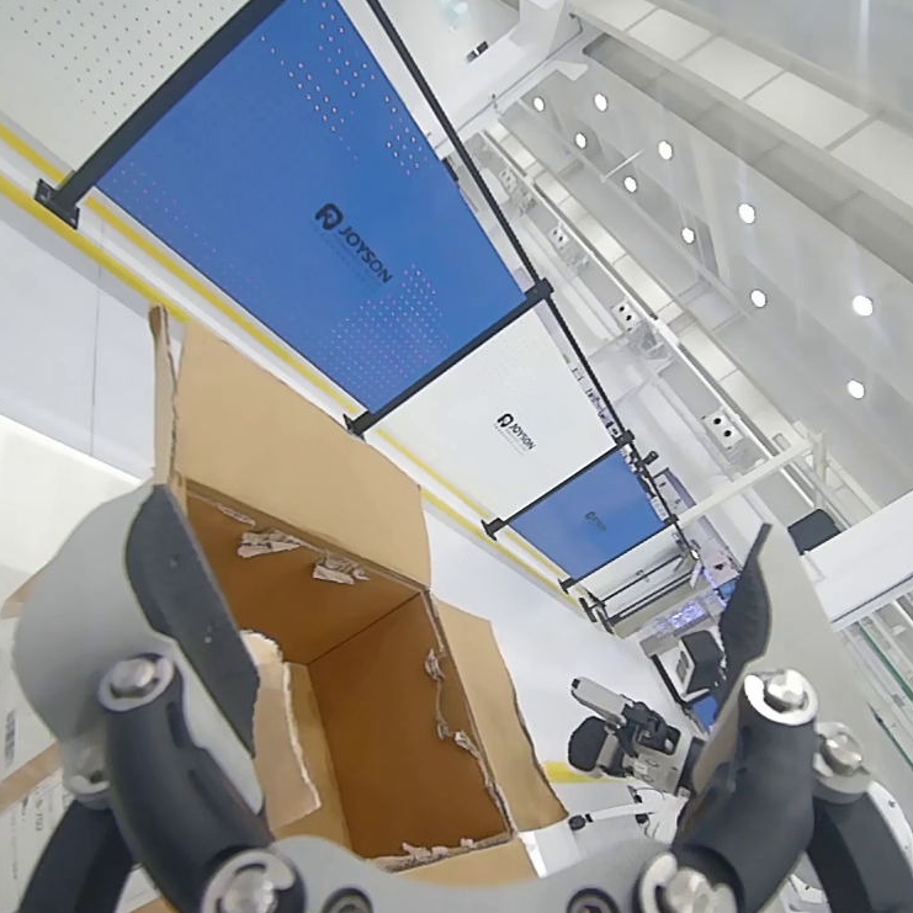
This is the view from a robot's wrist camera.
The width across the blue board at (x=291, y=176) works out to 0.9 m.
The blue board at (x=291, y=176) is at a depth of 2.0 m.
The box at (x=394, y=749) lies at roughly 0.5 m from the camera.
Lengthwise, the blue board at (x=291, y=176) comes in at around 1.4 m.
